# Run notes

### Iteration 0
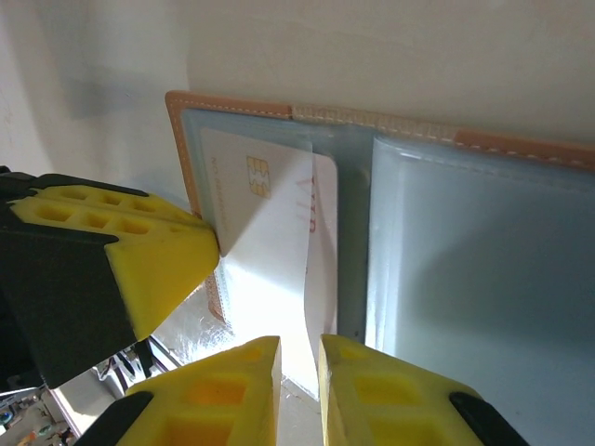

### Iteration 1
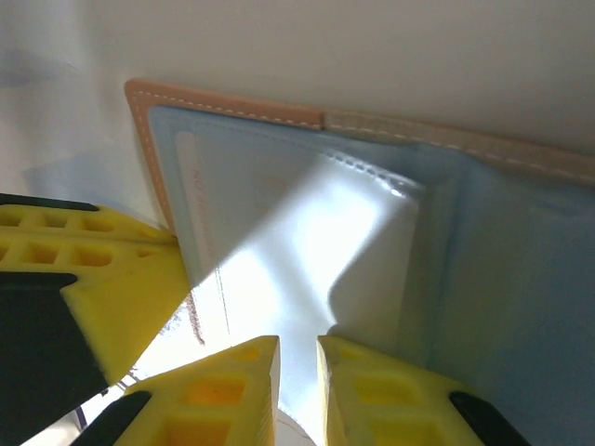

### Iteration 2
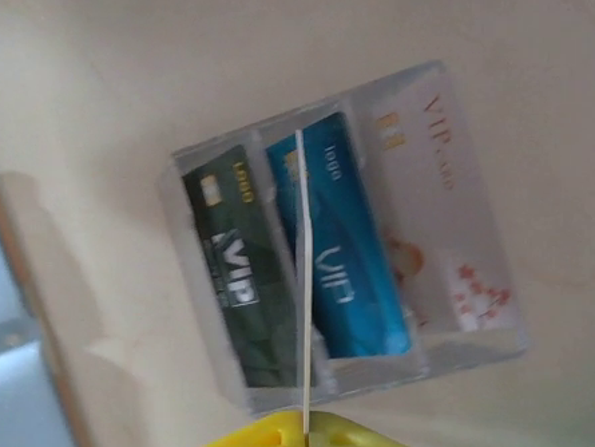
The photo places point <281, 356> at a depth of 0.197 m.
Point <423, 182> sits 0.180 m from the camera.
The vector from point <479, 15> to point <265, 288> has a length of 0.153 m.
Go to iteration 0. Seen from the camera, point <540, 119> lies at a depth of 0.061 m.
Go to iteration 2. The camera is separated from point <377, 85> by 0.185 m.
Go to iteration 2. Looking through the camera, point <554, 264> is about 0.232 m away.
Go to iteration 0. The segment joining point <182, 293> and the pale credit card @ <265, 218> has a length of 0.044 m.
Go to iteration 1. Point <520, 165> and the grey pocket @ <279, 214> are 0.048 m apart.
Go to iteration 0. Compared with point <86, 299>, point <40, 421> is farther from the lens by 1.012 m.
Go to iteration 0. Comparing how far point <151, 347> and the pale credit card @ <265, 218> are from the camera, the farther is point <151, 347>.
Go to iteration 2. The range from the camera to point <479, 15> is 0.235 m.
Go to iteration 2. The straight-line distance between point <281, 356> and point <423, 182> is 0.083 m.
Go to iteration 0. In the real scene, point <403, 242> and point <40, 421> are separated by 1.457 m, point to point.
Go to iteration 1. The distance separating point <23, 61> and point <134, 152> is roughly 0.061 m.
